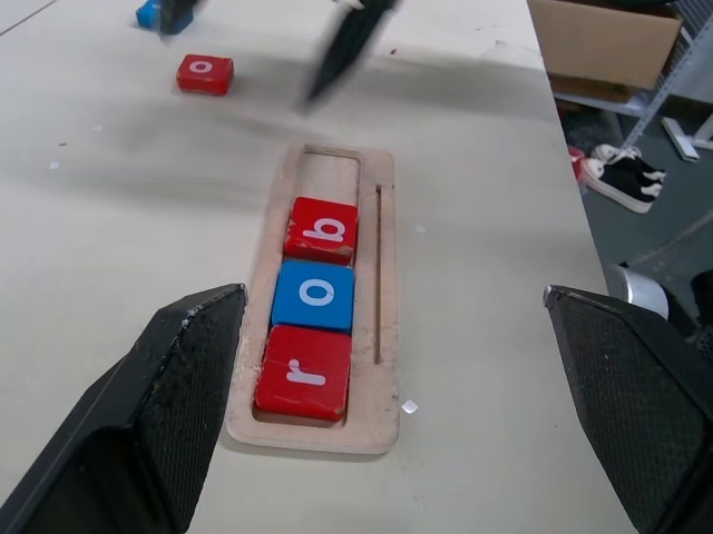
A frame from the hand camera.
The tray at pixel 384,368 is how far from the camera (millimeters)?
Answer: around 171 millimeters
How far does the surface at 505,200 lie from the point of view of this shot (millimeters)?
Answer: around 253 millimeters
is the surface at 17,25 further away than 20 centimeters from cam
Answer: yes
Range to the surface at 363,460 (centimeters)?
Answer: around 15.2 centimeters
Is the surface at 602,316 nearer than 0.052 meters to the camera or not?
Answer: no
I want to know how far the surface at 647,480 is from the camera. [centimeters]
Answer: around 6.7 centimeters
